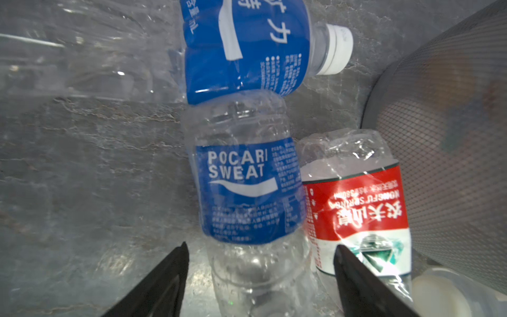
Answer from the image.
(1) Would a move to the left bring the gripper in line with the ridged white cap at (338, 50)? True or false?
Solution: false
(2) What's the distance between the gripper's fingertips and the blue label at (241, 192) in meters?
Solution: 0.037 m
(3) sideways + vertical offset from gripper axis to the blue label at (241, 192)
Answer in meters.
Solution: 0.006 m left; 0.036 m up
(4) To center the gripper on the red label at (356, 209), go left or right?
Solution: right
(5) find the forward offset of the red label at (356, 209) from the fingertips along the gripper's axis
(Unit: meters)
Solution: 0.024 m
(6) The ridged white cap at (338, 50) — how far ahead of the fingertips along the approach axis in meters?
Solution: 0.076 m
